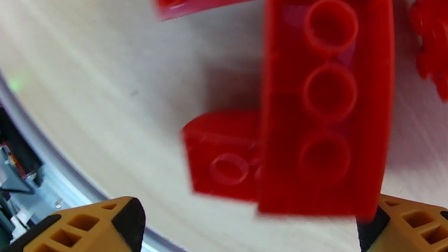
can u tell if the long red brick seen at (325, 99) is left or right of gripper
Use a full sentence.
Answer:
The side of the gripper that the long red brick seen at (325, 99) is on is the right.
